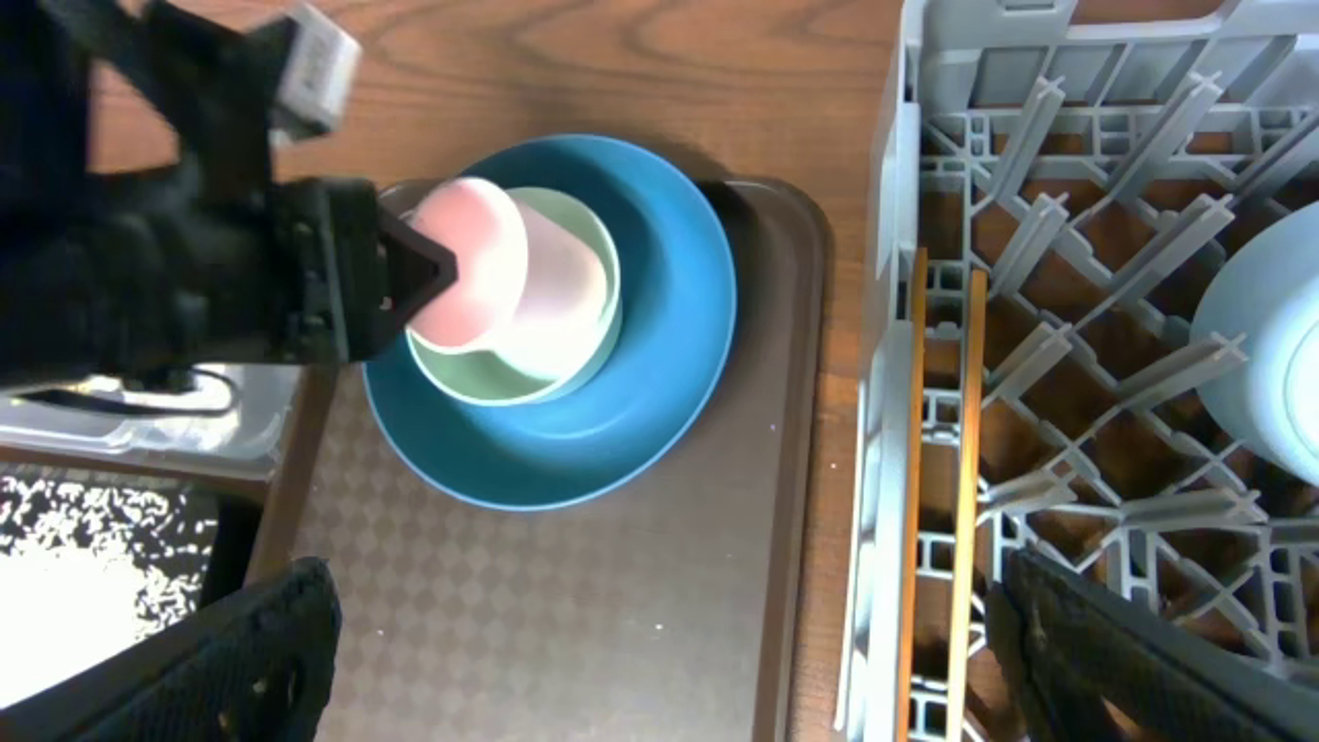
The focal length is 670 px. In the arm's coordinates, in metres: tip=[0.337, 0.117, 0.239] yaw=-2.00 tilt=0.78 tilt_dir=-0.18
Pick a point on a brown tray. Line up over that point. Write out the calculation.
Brown tray: at (584, 621)
Where the gripper would land: (775, 599)
Error right in the picture ~ -0.096 m
Error up in the picture ~ -0.012 m
Picture right, in the arm's axes = (cos(yaw), sin(yaw)) = (cos(-2.00), sin(-2.00)) = (-0.416, -0.909)
Picture up, in the arm's axes = (-sin(yaw), cos(yaw)) = (0.909, -0.416)
Move = error right * picture right + error up * picture up = -0.096 * (-0.416, -0.909) + (-0.012) * (0.909, -0.416) = (0.029, 0.092) m
Target = tip + move = (0.337, 0.117) + (0.029, 0.092) = (0.366, 0.209) m
Distance to move = sqrt(0.029**2 + 0.092**2) = 0.096 m
Lined up already (within 0.02 m)? 0.096 >= 0.02, so no
